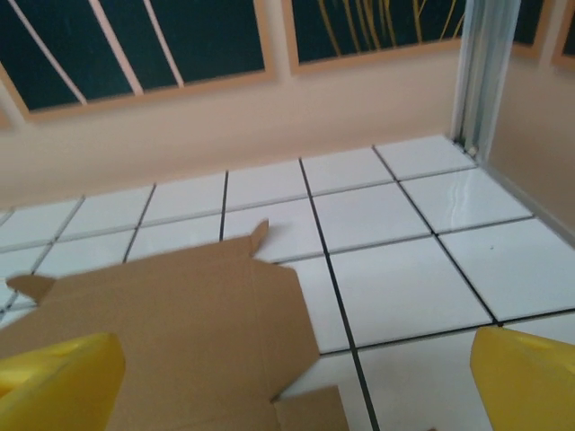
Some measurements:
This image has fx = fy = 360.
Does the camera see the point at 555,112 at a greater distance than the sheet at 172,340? yep
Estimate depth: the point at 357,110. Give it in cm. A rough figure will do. The camera is 48 centimetres from the point at 357,110.
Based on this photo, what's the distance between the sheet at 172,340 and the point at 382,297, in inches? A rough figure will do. About 6 inches.
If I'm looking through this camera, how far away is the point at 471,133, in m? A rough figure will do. Close to 0.48 metres.
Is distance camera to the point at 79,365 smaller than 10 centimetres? yep
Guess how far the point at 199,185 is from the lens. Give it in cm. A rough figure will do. The point at 199,185 sits about 46 centimetres away.
